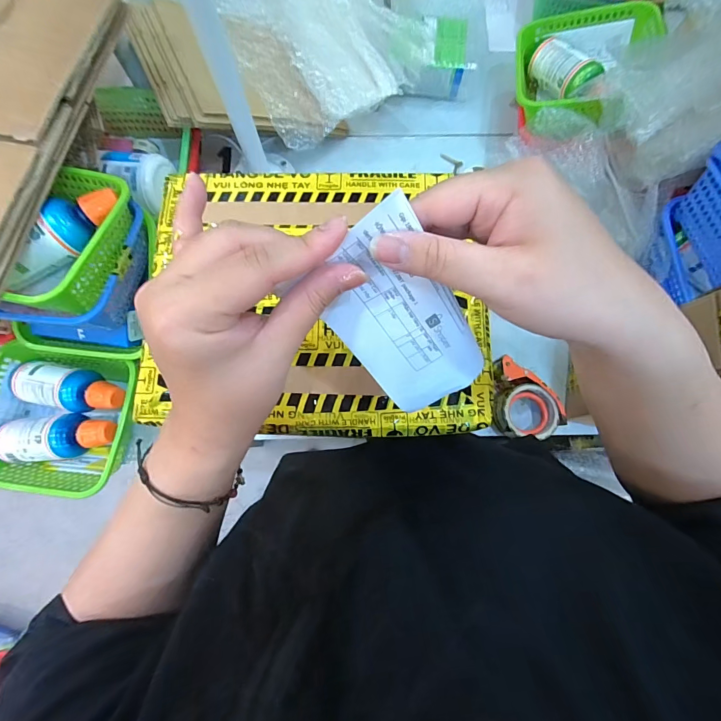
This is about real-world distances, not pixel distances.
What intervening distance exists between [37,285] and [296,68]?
54.5 cm

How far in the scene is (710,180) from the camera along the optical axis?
0.536 m

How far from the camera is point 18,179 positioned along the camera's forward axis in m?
0.440

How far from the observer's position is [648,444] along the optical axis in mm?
235

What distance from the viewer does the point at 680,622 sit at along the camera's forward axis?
0.169 m

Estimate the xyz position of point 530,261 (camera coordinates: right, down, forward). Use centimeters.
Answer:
(7.2, -4.2, 16.2)

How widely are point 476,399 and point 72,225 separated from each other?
0.525 m

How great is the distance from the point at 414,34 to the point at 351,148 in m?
0.210

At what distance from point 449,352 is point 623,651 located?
6.38 inches

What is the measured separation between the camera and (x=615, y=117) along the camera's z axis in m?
0.569

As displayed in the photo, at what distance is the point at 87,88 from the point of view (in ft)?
1.630

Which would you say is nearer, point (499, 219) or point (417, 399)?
point (499, 219)

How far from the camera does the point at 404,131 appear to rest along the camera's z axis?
0.775 meters

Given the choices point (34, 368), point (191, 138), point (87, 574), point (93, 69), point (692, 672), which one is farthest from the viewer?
point (191, 138)

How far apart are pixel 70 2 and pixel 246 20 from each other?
27.5 cm

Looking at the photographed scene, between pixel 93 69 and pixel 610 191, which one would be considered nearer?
pixel 93 69

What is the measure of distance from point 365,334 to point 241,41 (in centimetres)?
74.1

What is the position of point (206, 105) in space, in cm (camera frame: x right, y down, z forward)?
(-24.6, -40.7, 60.7)

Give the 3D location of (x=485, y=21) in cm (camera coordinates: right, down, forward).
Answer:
(27.5, -74.9, 83.9)

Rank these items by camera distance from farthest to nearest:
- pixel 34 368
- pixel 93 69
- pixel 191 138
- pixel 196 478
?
1. pixel 191 138
2. pixel 34 368
3. pixel 93 69
4. pixel 196 478

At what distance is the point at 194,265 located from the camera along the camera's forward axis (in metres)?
0.166

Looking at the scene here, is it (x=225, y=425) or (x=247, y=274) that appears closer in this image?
(x=247, y=274)

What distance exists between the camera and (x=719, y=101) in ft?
1.587
